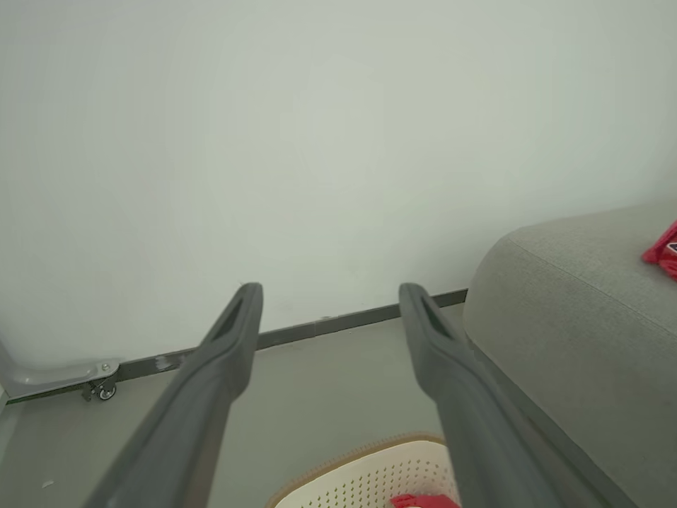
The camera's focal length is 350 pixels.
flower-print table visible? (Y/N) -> N
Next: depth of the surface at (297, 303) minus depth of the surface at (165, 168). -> Just about 20.4 centimetres.
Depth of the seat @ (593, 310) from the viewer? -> Roughly 46.8 centimetres.
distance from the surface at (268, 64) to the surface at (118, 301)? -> The distance is about 55.5 centimetres.
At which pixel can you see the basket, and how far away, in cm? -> (367, 476), 45.9 centimetres
